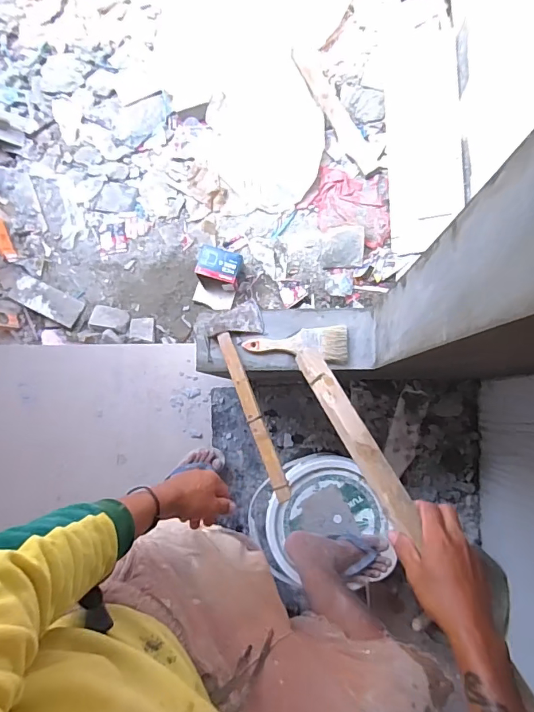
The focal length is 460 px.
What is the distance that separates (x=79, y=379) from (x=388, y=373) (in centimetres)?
95.7

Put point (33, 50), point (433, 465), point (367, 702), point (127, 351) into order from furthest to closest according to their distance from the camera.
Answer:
point (33, 50), point (127, 351), point (433, 465), point (367, 702)

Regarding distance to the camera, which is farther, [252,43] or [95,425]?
[252,43]

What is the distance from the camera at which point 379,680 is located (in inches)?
23.15

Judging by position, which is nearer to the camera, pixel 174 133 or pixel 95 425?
pixel 95 425

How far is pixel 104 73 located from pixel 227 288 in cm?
85.9

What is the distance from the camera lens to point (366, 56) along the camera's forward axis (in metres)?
1.595

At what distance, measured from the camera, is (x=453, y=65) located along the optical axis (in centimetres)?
150.0

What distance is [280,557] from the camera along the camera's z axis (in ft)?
3.544

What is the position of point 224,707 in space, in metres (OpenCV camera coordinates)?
(-0.043, 0.364, 0.484)

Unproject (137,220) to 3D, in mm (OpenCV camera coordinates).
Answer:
(-435, -460, 1600)

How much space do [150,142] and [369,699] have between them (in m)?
1.660

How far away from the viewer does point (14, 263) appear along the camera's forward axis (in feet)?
5.190

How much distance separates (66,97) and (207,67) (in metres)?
0.493

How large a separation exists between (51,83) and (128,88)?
26.0 centimetres

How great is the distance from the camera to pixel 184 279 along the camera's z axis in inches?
62.06

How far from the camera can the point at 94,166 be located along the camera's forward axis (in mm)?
1616

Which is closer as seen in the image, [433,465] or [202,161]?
[433,465]

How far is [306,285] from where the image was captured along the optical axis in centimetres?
155.3

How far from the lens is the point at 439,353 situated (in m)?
1.328

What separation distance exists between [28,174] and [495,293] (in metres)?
1.674

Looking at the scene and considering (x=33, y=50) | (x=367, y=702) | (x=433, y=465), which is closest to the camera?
(x=367, y=702)

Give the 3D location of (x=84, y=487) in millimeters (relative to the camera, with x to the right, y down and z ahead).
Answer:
(-537, 390, 1415)
